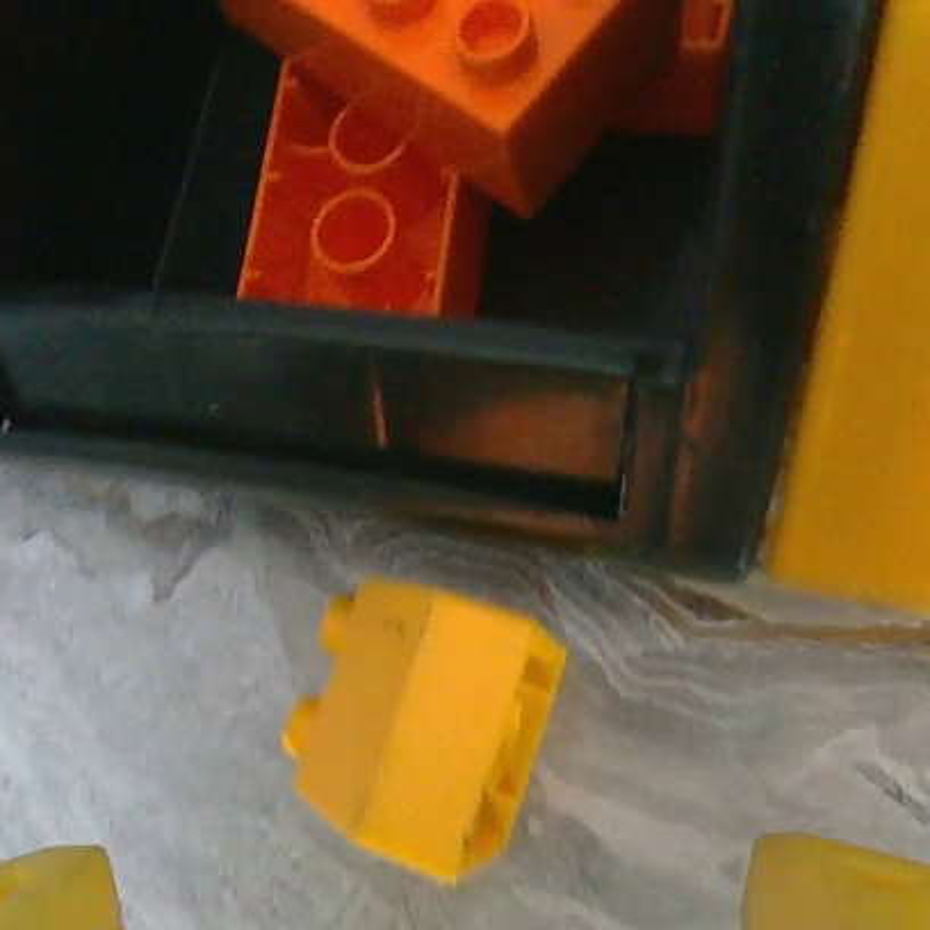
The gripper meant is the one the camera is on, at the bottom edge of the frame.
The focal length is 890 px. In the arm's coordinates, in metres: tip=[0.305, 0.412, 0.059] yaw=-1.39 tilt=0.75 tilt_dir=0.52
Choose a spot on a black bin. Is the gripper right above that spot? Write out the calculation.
Black bin: at (263, 377)
Going straight down, the gripper lands at: (451, 878)
Error right in the picture ~ -0.020 m
Error up in the picture ~ 0.059 m
Picture right, in the arm's axes = (cos(yaw), sin(yaw)) = (cos(-1.39), sin(-1.39)) = (0.180, -0.984)
Picture up, in the arm's axes = (-sin(yaw), cos(yaw)) = (0.984, 0.180)
Move = error right * picture right + error up * picture up = -0.020 * (0.180, -0.984) + 0.059 * (0.984, 0.180) = (0.054, 0.030) m
New position = tip + move = (0.305, 0.412) + (0.054, 0.030) = (0.359, 0.442) m
Distance to move = sqrt(0.054**2 + 0.030**2) = 0.062 m
Lined up (within 0.02 m)? 0.062 >= 0.02, so no
